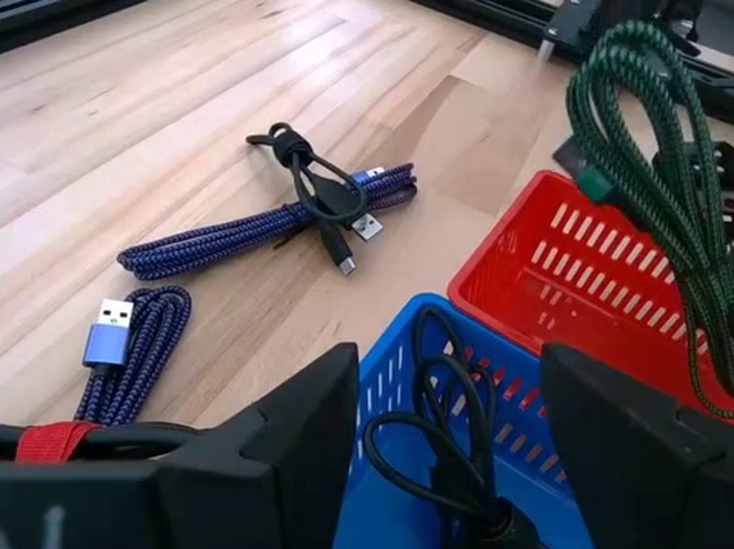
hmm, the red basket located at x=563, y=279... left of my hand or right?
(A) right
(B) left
(A) right
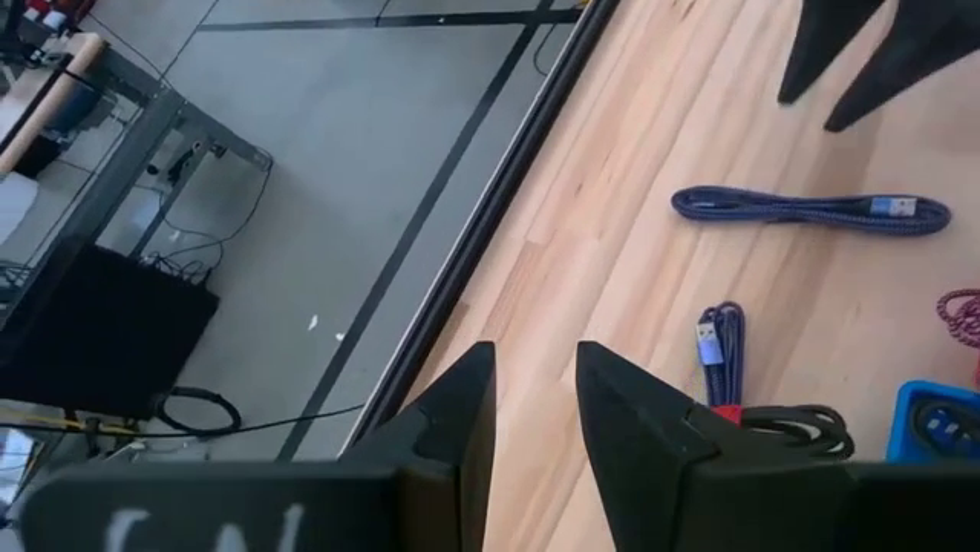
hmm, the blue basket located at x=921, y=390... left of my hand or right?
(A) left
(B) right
(B) right
